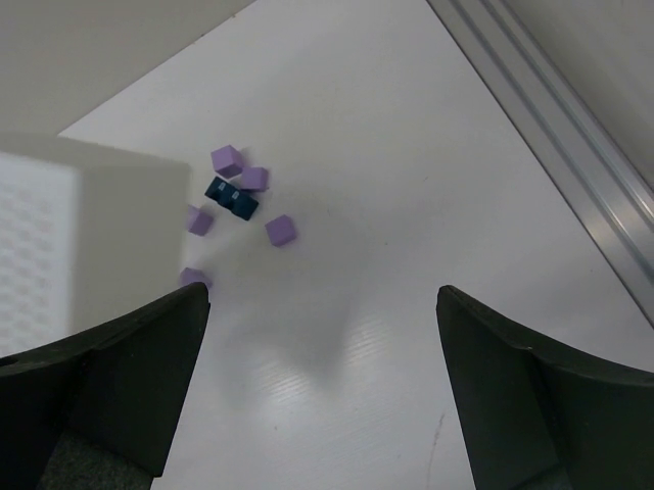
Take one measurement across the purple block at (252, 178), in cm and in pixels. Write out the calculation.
Real size: about 3.6 cm
Opposite edges: (240, 178), (267, 180)
Apparent size = sqrt((267 - 240)^2 + (180 - 178)^2) = 27 px
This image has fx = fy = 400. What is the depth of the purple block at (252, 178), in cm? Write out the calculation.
Distance = focal length * real size / apparent size = 400 * 3.6 / 27 = 53.3 cm
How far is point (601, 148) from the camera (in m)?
0.423
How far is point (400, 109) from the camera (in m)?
0.495
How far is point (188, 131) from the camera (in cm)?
58.2
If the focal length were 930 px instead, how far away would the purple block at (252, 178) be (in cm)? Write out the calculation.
Distance = focal length * real size / apparent size = 930 * 3.6 / 27 = 124.0 cm
